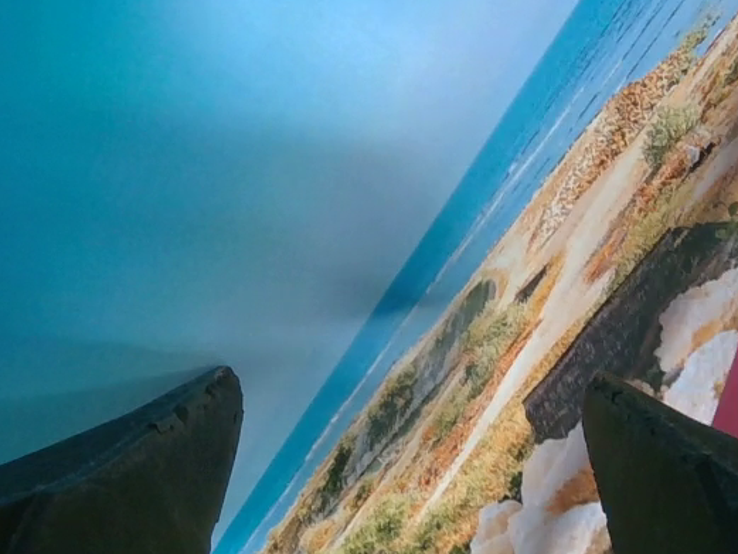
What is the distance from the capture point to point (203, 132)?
12.8cm

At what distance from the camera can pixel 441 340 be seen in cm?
16.9

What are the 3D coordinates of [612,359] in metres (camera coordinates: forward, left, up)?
(0.199, -0.082, -0.028)

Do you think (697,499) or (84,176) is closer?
(697,499)

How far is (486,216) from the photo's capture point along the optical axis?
0.16 m

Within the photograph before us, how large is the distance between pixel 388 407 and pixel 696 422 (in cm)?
8.8

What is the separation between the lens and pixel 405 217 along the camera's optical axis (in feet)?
0.50

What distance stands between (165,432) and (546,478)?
148 mm

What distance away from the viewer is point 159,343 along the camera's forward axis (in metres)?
0.14

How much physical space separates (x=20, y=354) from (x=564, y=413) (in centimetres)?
15.6

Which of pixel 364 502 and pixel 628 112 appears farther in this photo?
pixel 364 502

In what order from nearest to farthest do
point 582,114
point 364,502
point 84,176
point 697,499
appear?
point 697,499 < point 84,176 < point 582,114 < point 364,502

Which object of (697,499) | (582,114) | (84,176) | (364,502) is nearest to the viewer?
(697,499)

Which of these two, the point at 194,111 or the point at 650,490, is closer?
the point at 650,490

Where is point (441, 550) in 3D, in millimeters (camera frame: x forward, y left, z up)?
(204, -25, -94)

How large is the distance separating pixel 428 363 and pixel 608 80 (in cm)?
8.9

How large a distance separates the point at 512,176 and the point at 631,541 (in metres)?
0.09

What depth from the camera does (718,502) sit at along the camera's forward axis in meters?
0.08

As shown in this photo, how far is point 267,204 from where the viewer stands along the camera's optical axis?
0.14m

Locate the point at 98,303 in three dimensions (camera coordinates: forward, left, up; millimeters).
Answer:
(134, 57, -6)

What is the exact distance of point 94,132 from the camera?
122mm

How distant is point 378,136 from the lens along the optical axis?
14.1cm

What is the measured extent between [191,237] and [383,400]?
0.07m
